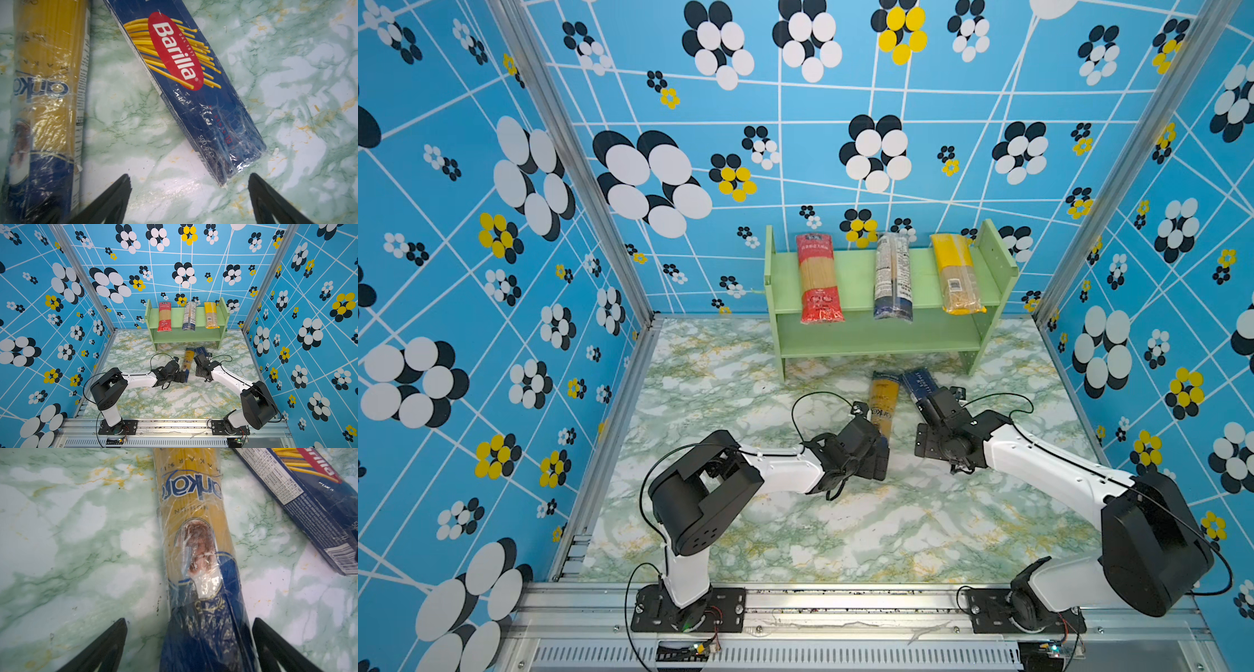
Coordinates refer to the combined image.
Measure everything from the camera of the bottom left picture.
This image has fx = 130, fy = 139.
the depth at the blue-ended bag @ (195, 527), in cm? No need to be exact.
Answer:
10 centimeters
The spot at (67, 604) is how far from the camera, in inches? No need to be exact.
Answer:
4 inches
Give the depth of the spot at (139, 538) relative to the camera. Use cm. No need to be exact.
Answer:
12 centimeters
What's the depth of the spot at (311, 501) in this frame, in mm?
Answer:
125 millimeters
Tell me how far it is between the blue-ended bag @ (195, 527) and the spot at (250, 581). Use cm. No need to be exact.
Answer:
8 centimeters
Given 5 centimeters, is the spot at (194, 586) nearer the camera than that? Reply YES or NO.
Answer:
NO
